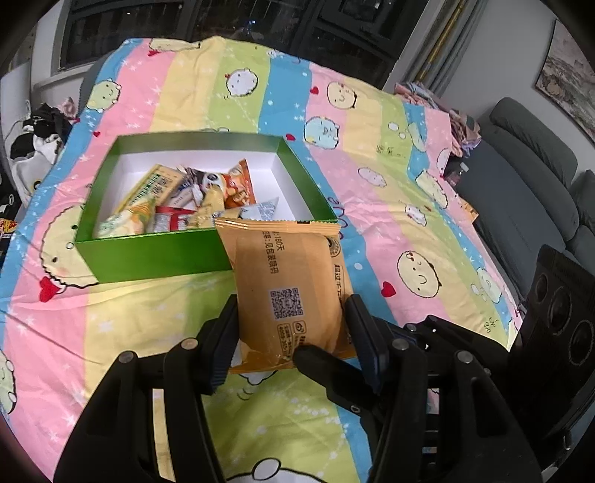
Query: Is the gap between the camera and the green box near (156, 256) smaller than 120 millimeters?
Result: nope
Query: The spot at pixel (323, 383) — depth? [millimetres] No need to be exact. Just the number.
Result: 88
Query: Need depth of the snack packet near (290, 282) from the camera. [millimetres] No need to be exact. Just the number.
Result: 107
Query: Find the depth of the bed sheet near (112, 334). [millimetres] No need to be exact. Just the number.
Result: 148
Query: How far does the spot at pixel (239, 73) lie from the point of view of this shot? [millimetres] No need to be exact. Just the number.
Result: 408
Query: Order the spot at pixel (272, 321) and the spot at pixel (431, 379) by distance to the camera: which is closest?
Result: spot at pixel (431, 379)
